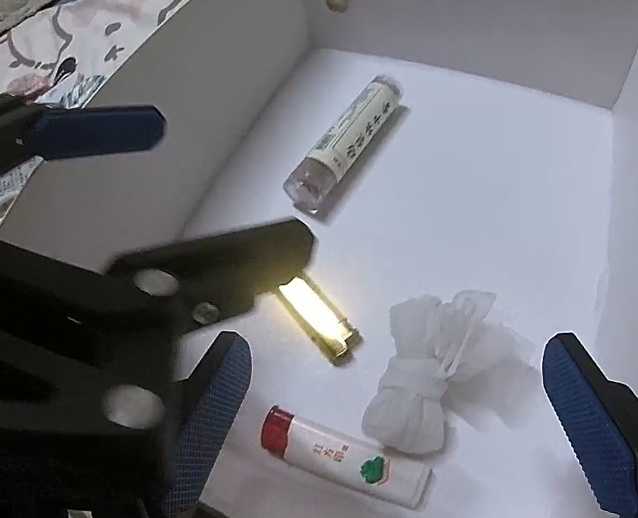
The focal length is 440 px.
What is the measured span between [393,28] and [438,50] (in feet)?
0.13

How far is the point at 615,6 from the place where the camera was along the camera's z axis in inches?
7.43

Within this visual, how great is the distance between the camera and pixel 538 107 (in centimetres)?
27.0

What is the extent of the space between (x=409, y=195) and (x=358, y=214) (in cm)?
3.3

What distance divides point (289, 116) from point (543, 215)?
0.620ft

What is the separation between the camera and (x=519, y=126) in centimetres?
26.5

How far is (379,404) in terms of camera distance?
0.19 m

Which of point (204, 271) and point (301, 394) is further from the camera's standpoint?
point (301, 394)

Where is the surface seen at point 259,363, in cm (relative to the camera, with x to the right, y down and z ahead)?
(-3.3, 5.6, 22.8)

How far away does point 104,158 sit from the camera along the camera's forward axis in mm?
200

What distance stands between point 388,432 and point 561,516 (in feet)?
0.30

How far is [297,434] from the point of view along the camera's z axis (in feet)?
0.65

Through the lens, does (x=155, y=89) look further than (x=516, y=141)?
No

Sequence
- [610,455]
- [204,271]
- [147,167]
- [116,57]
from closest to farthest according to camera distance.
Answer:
[610,455] < [204,271] < [147,167] < [116,57]

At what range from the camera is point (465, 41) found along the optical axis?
0.896 feet

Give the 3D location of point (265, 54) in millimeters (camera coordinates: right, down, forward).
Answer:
(-44, -146, 294)

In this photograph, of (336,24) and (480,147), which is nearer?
(480,147)

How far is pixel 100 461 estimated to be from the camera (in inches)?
2.10

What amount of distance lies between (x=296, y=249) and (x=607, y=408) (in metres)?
0.08

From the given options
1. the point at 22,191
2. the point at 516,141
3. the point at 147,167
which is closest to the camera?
the point at 22,191

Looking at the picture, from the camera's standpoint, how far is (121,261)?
0.262 ft

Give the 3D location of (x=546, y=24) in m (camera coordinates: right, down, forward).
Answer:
(0.144, -0.154, 0.228)

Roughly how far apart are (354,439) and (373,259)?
3.90 inches
